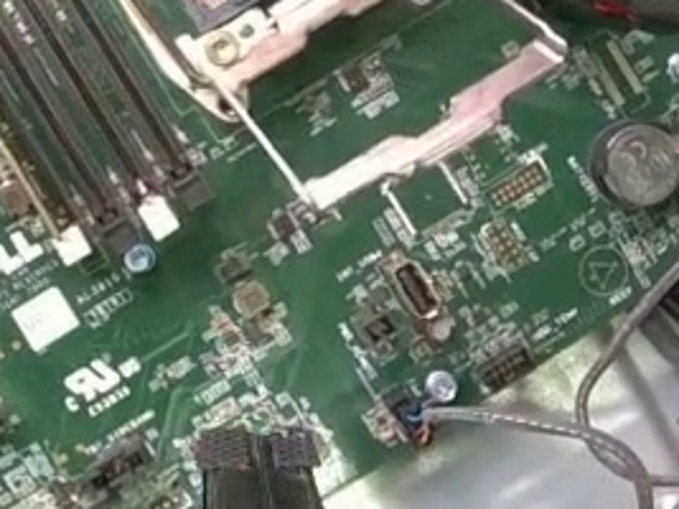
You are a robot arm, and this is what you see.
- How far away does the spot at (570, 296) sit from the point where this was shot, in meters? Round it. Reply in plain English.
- I'd say 0.26 meters.
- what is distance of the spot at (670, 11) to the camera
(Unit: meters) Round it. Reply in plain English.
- It's roughly 0.21 meters from the lens.
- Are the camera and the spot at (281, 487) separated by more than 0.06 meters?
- Yes
